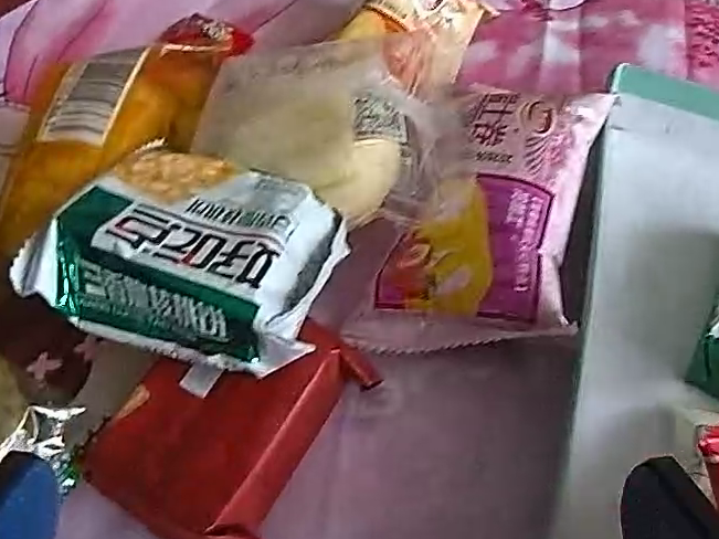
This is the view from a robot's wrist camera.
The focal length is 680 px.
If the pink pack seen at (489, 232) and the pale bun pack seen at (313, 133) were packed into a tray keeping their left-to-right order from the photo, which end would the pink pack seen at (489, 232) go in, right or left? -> right
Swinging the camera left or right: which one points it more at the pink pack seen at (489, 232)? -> right
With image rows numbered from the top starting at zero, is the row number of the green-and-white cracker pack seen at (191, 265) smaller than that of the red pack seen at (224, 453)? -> yes
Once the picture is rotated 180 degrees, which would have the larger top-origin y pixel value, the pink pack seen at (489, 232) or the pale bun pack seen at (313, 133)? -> the pale bun pack
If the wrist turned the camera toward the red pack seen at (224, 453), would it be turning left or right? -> left
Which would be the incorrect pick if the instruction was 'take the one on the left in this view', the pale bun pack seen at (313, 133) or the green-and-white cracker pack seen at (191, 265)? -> the pale bun pack
